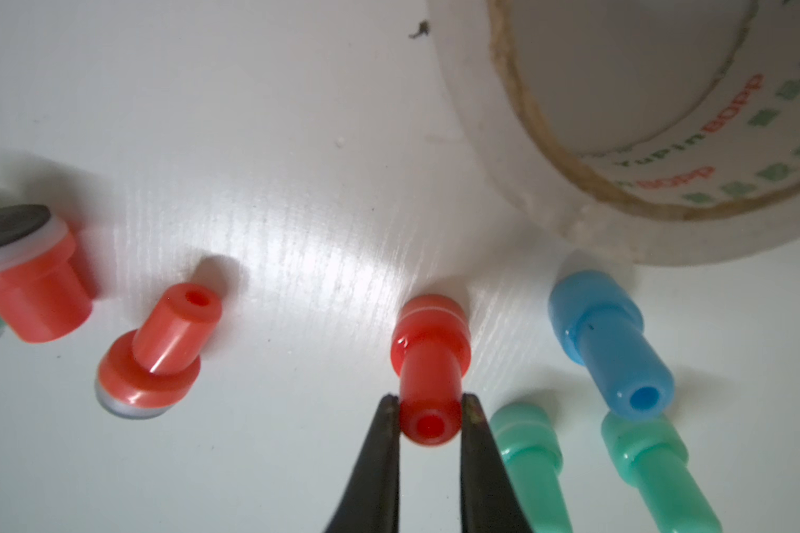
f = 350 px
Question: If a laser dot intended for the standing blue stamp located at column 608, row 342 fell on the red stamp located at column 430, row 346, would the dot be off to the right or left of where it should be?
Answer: left

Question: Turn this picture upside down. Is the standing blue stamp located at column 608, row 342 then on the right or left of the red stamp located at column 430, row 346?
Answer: left

